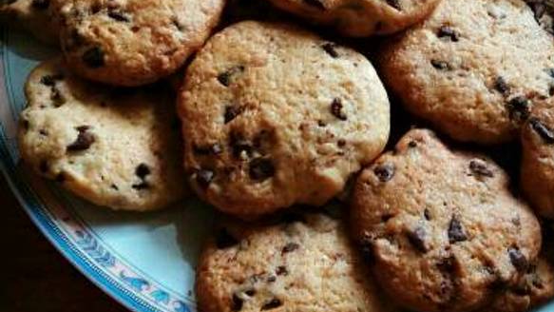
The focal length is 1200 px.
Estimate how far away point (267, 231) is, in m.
0.39
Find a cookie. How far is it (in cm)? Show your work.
Position in the image: (278, 118)
Edge pixels: (183, 137), (387, 97)
Apparent span = √((387 - 183)² + (137 - 97)²) = 208 px
True span ≈ 6.8 cm
Depth = focal length · true span / apparent span = 1200 · 6.8 / 208 = 39.2 cm
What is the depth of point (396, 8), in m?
0.40
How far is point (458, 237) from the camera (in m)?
0.38
